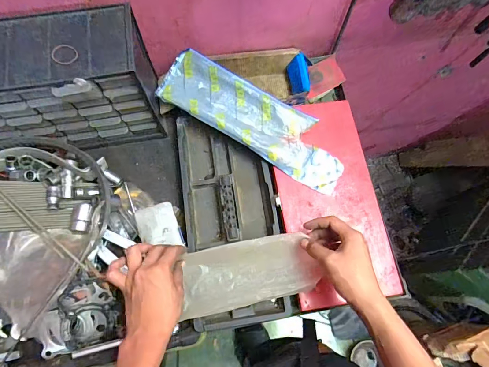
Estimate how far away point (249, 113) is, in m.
0.59
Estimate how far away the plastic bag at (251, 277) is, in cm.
51.4
